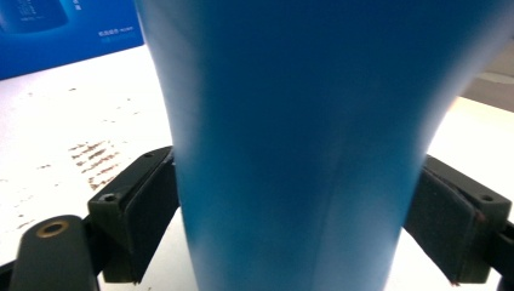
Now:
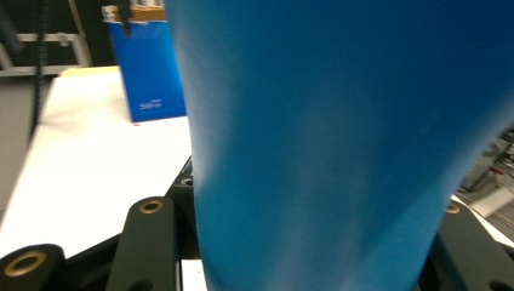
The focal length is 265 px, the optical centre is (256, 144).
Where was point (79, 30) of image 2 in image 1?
out of view
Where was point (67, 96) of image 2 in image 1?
out of view
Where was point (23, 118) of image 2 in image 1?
out of view
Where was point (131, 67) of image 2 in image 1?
out of view
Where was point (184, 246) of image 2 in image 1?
on the gripper
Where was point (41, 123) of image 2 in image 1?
out of view
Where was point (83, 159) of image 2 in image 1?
out of view
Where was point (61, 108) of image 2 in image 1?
out of view
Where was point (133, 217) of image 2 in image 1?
on the gripper
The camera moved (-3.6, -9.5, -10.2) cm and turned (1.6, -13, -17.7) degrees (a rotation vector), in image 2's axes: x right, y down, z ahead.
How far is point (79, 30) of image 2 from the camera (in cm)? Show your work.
Match in image 1: out of view, so can't triangulate
Estimated depth ~ 155.1 cm
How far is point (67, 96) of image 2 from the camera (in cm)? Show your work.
Match in image 1: out of view, so can't triangulate
Estimated depth ~ 50.2 cm
